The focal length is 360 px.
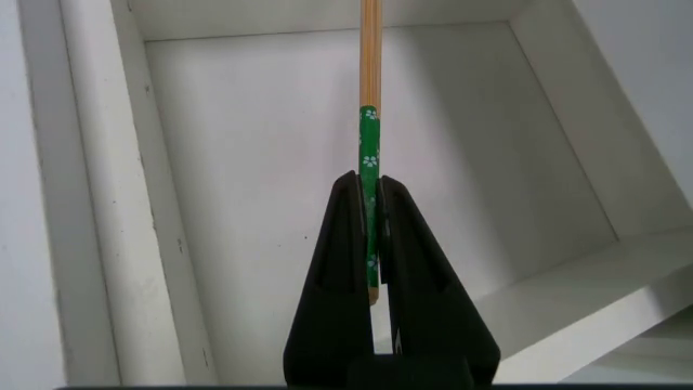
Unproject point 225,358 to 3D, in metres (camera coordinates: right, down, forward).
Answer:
(-0.083, 0.110, 0.242)

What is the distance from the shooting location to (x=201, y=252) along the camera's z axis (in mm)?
259

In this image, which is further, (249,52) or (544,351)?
(249,52)

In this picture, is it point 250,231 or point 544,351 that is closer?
point 544,351

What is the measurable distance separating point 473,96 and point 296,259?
0.812 ft

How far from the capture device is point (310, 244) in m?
0.275

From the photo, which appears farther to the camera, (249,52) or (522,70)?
(522,70)

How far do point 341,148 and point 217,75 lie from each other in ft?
0.405

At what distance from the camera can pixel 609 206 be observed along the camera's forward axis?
355mm

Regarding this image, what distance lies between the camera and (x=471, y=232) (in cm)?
31.4

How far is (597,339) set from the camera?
0.157 meters

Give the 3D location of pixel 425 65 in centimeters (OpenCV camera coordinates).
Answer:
(8.0, -13.5, 36.3)

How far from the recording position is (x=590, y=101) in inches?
13.74

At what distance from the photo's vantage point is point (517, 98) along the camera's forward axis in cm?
38.0

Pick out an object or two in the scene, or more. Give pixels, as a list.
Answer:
- chopstick (369, 65)

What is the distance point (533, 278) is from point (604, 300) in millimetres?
135

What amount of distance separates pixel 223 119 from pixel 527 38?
0.340 m

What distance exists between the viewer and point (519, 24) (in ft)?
1.314
